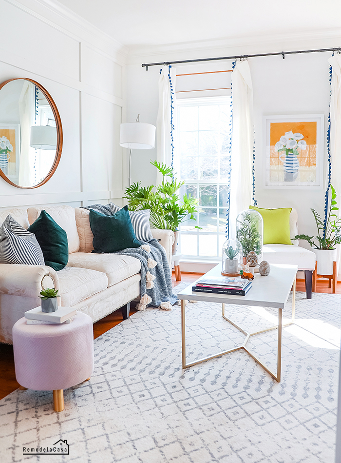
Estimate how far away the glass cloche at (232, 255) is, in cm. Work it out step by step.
Edge pixels: (233, 239), (231, 276)
True span ≈ 26.2 cm
Span in the image = √((233 - 231)² + (276 - 239)²) = 37 px
Focal length ≈ 400 px
Distance = focal length · true span / span in the image = 400 · 26.2 / 37 = 283.2 cm
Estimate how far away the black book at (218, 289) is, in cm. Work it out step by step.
Edge pixels: (191, 290), (250, 288)
True span ≈ 34.9 cm
Span in the image = √((250 - 191)² + (290 - 288)²) = 59 px
Distance = focal length · true span / span in the image = 400 · 34.9 / 59 = 236.6 cm
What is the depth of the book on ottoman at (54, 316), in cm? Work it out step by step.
Edge pixels: (24, 313), (75, 314)
True span ≈ 26.5 cm
Span in the image = √((75 - 24)² + (314 - 313)²) = 51 px
Distance = focal length · true span / span in the image = 400 · 26.5 / 51 = 207.8 cm
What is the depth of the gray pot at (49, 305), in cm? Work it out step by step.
Edge pixels: (41, 304), (57, 304)
True span ≈ 8.7 cm
Span in the image = 57 - 41 = 16 px
Distance = focal length · true span / span in the image = 400 · 8.7 / 16 = 217.5 cm
